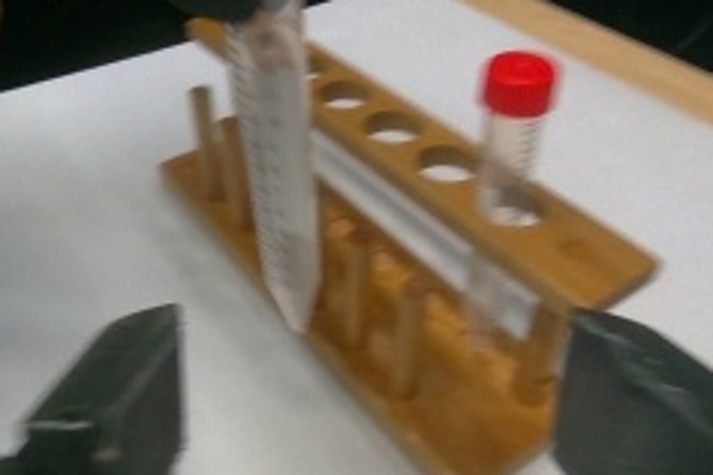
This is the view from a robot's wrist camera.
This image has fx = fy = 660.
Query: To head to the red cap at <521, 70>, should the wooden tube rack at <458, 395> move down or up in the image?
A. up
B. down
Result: A
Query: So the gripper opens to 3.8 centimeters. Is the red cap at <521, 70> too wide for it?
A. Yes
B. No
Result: B
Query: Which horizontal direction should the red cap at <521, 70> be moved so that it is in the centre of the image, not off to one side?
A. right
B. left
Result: B
